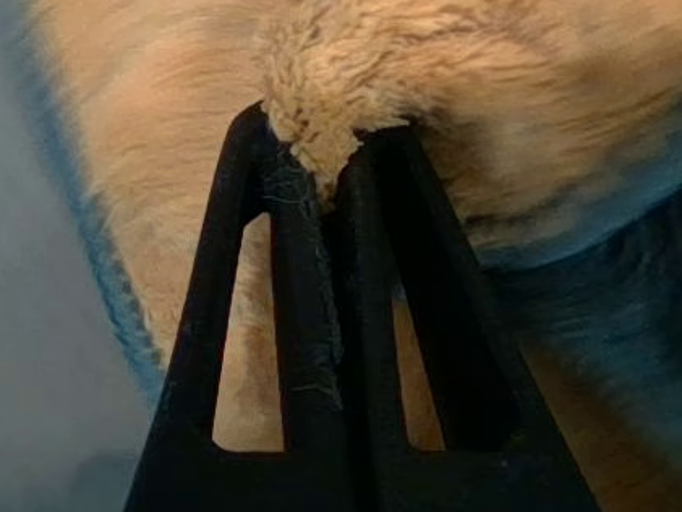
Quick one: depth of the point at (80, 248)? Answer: 13.8 cm
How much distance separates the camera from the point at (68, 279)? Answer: 13.8 cm
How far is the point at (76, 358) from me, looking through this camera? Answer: 14.2 cm
